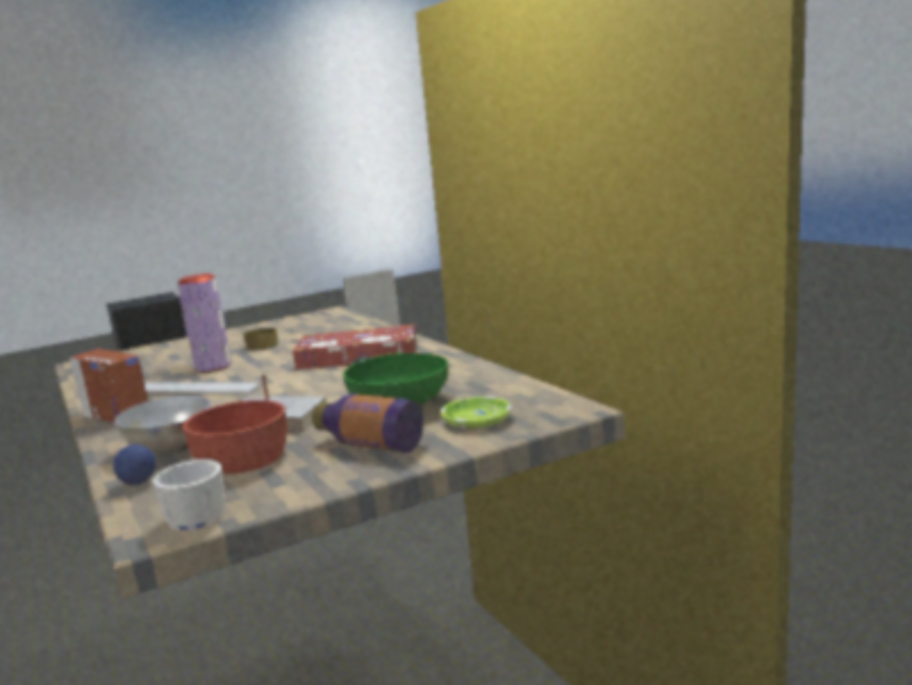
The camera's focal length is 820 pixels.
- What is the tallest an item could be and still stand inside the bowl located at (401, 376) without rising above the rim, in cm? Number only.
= 3.7
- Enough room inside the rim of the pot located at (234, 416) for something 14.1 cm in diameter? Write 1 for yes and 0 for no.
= 0
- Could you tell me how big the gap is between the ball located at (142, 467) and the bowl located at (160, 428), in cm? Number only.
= 3.0
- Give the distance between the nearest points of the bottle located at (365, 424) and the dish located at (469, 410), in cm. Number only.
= 3.5
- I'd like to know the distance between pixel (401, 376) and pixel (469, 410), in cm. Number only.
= 12.8
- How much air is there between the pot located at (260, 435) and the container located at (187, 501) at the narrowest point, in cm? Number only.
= 5.2
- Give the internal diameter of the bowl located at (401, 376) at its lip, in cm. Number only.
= 11.6
